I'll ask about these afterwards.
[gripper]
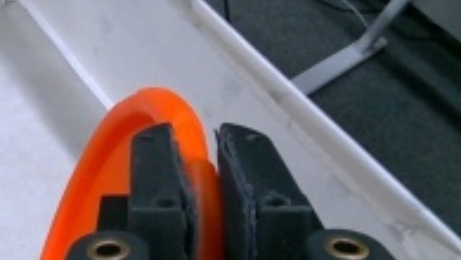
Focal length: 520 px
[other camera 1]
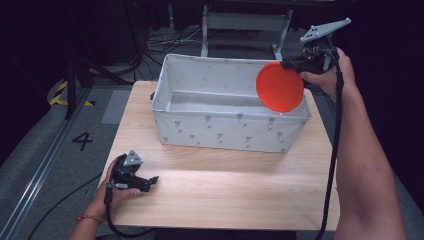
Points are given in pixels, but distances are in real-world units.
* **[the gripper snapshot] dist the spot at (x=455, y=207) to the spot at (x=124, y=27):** 138.6 cm
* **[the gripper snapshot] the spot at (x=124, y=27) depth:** 43.3 cm
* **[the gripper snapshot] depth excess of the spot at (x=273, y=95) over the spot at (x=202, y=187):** 25.0 cm
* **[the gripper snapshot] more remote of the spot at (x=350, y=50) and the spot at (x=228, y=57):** the spot at (x=350, y=50)
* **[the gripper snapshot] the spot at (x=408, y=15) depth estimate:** 201.7 cm
